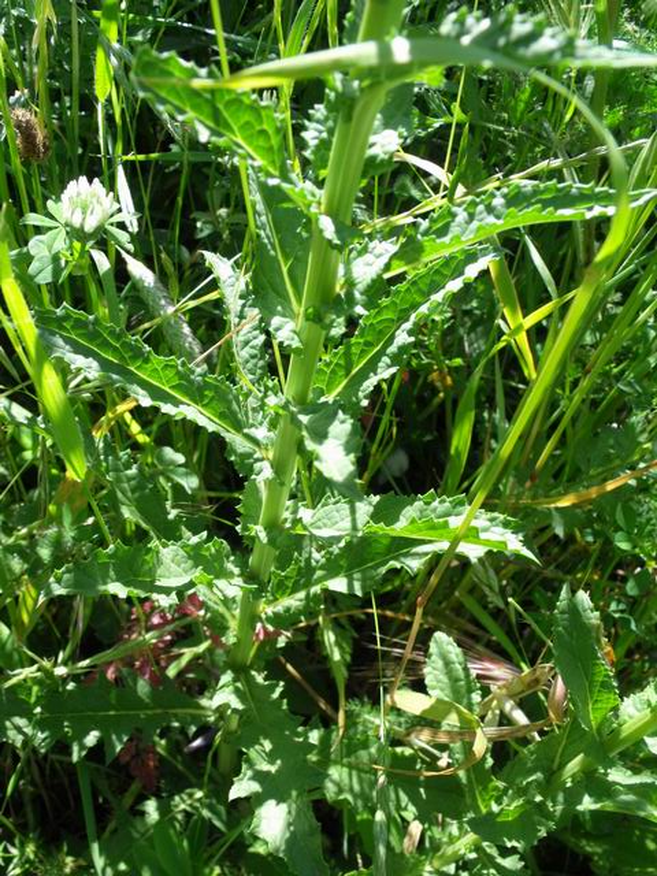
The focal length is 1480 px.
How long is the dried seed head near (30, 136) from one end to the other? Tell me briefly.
Somewhere around 2.3 centimeters.
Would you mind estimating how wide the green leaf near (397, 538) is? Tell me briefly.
Roughly 2.8 centimeters.
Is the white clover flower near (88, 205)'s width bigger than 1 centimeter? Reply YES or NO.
YES
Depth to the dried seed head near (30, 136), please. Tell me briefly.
Approximately 60.9 centimeters.
